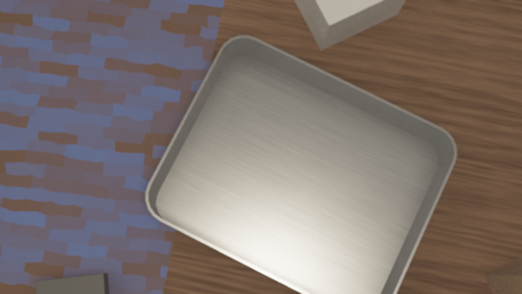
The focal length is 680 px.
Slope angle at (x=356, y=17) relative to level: 90 degrees
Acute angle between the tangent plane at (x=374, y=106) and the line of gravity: 0 degrees
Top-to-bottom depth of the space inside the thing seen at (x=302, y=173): 51 mm
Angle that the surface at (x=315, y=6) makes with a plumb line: 2 degrees
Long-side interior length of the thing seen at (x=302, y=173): 221 mm
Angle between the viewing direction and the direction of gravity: 10 degrees
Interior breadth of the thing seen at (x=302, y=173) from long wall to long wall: 175 mm
